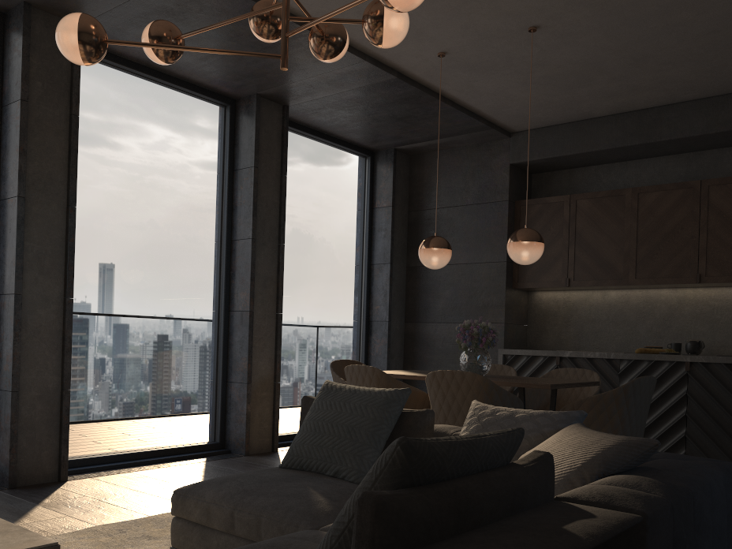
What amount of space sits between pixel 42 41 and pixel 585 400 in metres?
4.00

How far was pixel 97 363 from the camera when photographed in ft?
16.4

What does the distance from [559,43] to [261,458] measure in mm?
3805

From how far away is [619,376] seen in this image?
5932mm

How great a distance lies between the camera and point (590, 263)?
644 centimetres

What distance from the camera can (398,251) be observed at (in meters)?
7.47

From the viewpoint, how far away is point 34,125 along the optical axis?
4.48 metres

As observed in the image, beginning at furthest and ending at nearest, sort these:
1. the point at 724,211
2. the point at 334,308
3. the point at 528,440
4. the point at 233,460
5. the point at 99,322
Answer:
the point at 334,308, the point at 724,211, the point at 233,460, the point at 99,322, the point at 528,440

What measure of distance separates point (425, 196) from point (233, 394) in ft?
10.0

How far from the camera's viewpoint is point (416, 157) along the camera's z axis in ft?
25.0

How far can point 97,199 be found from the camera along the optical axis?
508 cm

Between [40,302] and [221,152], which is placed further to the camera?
[221,152]

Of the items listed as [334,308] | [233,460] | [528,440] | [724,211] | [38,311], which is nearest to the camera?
[528,440]

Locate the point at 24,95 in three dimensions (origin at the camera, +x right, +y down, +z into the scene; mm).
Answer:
(-2111, -1095, 4416)

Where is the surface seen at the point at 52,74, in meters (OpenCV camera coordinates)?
(-2.01, -1.27, 4.60)

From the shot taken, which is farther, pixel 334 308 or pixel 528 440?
pixel 334 308

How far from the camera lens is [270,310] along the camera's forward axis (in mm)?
5987

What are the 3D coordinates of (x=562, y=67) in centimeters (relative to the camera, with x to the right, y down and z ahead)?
(146, -152, 534)

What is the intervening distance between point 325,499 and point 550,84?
420 cm

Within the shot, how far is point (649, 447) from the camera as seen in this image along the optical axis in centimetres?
216

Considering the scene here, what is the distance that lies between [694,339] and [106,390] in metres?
4.79

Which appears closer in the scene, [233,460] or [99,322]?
[99,322]

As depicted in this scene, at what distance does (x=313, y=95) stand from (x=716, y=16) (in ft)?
9.76
